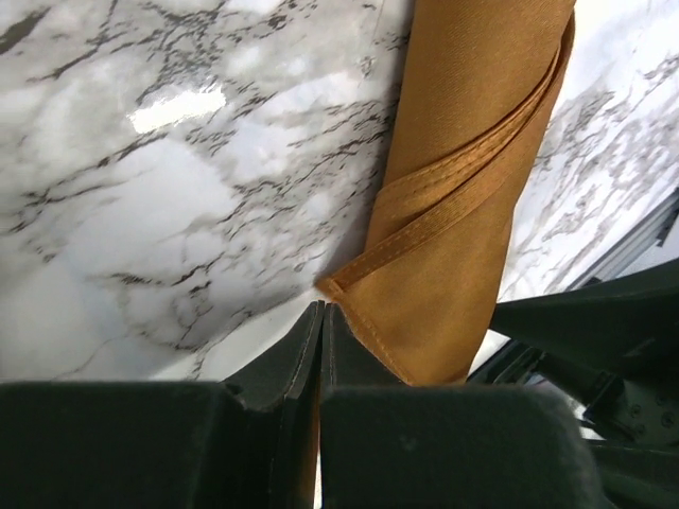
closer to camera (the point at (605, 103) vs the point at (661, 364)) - The point at (661, 364).
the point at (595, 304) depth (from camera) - 177 mm.
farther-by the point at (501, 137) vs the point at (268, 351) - 30 mm.
